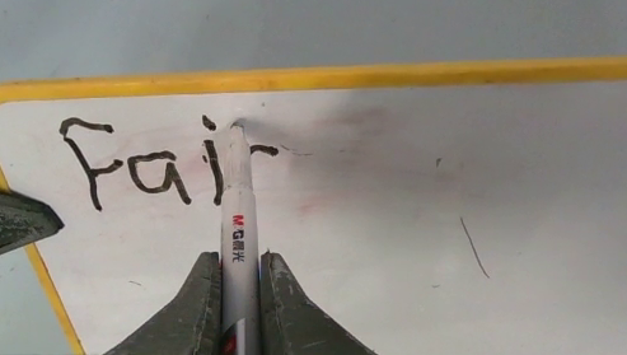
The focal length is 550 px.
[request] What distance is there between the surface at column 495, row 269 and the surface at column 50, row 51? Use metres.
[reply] 0.335 metres
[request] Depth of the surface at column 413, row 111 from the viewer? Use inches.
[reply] 7.1 inches
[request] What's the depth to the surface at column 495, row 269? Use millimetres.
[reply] 218 millimetres
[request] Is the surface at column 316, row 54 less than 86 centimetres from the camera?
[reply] Yes
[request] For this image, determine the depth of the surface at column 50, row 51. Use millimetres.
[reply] 383 millimetres
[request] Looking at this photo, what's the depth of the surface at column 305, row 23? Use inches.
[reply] 14.8 inches
